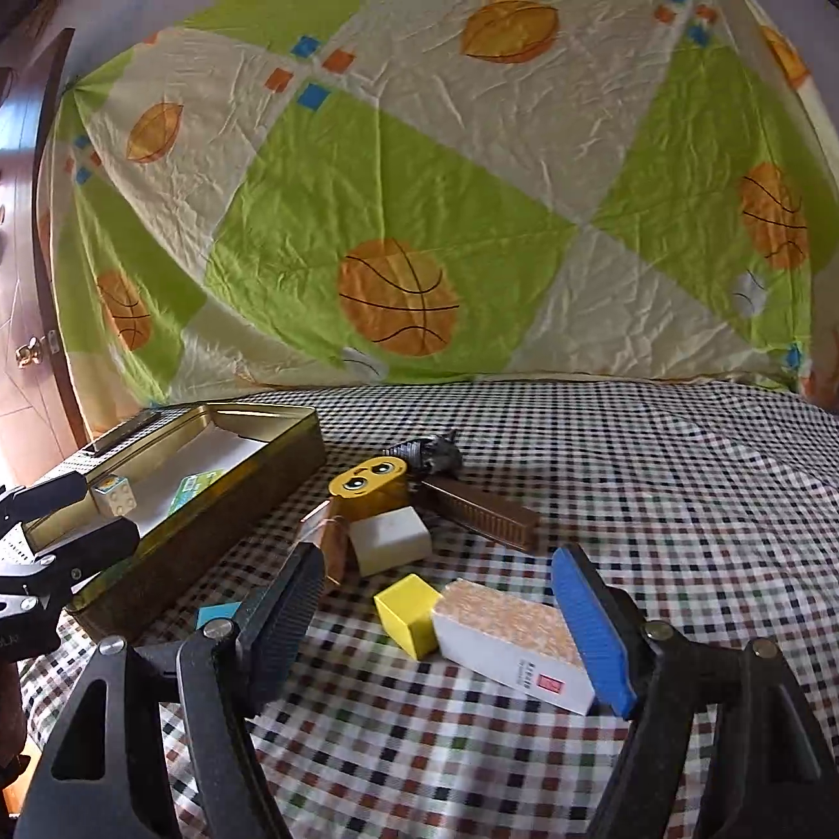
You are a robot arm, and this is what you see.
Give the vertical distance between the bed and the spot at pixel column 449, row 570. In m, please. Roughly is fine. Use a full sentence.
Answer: Relative to the bed, the height of the spot at pixel column 449, row 570 is 0.00m.
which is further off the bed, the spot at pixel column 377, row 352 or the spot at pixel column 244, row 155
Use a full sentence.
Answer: Of the spot at pixel column 377, row 352 and the spot at pixel column 244, row 155, the spot at pixel column 244, row 155 is higher.
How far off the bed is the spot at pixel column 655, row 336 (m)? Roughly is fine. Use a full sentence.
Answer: The spot at pixel column 655, row 336 is 0.07m above the bed.
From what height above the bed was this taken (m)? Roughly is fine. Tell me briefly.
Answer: The lens's height over the bed is 0.17m.
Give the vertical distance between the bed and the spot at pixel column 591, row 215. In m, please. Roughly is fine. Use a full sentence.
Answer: The spot at pixel column 591, row 215 is 0.22m above the bed.
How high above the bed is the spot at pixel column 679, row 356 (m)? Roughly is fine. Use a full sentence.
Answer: Relative to the bed, the height of the spot at pixel column 679, row 356 is 0.05m.
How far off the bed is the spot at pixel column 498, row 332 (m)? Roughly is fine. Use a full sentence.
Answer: Relative to the bed, the height of the spot at pixel column 498, row 332 is 0.07m.
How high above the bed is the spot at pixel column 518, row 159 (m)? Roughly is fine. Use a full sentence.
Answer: Measured up from the bed, the spot at pixel column 518, row 159 is at 0.30m.
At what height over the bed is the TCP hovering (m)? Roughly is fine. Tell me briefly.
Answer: The tool tip's height over the bed is 0.08m.
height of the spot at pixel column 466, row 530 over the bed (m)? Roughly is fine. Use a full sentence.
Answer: Relative to the bed, the height of the spot at pixel column 466, row 530 is 0.00m.
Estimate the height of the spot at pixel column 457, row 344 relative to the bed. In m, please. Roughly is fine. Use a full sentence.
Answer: Measured up from the bed, the spot at pixel column 457, row 344 is at 0.06m.
